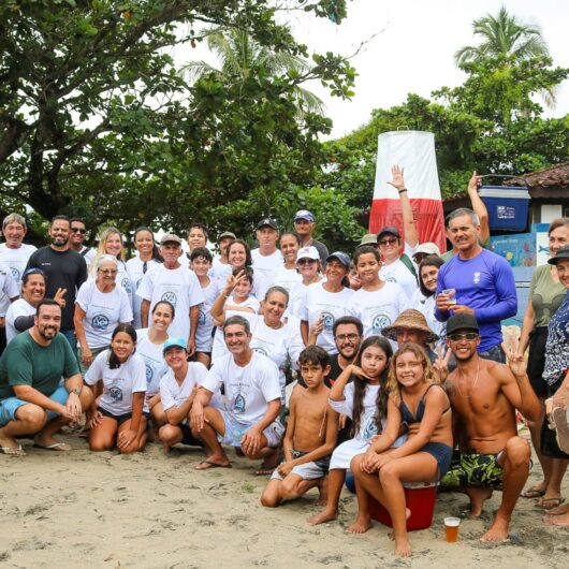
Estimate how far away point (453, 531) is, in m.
4.15
